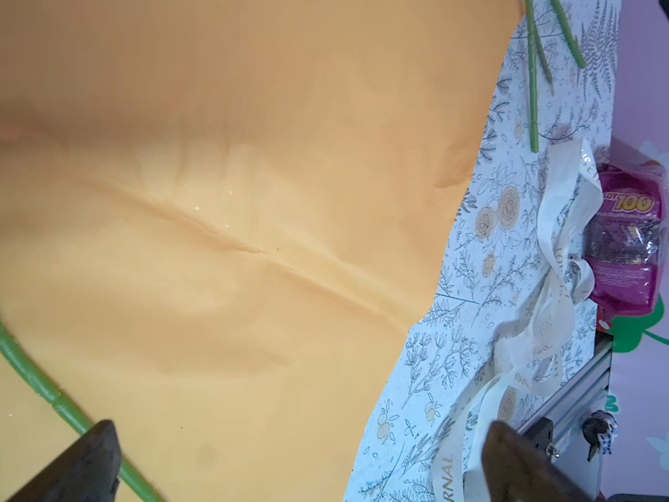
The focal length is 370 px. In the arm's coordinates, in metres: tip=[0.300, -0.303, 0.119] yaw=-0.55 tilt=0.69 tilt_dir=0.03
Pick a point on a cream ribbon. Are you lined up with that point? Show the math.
Cream ribbon: pixel (460, 490)
Going straight down, the gripper lands at: (175, 316)
Offset right in the picture ≈ 0.221 m
Offset up in the picture ≈ -0.179 m
Picture right, in the arm's axes = (cos(yaw), sin(yaw)) = (cos(-0.55), sin(-0.55)) = (0.853, -0.523)
Picture up, in the arm's axes = (-sin(yaw), cos(yaw)) = (0.523, 0.853)
Move = offset right × picture right + offset up × picture up = 0.221 × (0.853, -0.523) + (-0.179) × (0.523, 0.853) = (0.095, -0.268) m
Target = tip + move = (0.300, -0.303) + (0.095, -0.268) = (0.395, -0.571) m
Distance to move = √(0.095² + (-0.268)²) = 0.284 m
Lined up (within 0.02 m)? 0.284 ≥ 0.02, so no
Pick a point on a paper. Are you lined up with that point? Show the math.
Paper: pixel (180, 76)
Going straight down, the gripper lands at: (175, 316)
Offset right in the picture ≈ 0.004 m
Offset up in the picture ≈ 0.106 m
Picture right, in the arm's axes = (cos(yaw), sin(yaw)) = (cos(-0.55), sin(-0.55)) = (0.853, -0.523)
Picture up, in the arm's axes = (-sin(yaw), cos(yaw)) = (0.523, 0.853)
Move = offset right × picture right + offset up × picture up = 0.004 × (0.853, -0.523) + 0.106 × (0.523, 0.853) = (0.059, 0.088) m
Target = tip + move = (0.300, -0.303) + (0.059, 0.088) = (0.359, -0.215) m
Distance to move = √(0.059² + 0.088²) = 0.106 m
Lined up (within 0.02 m)? 0.106 ≥ 0.02, so no
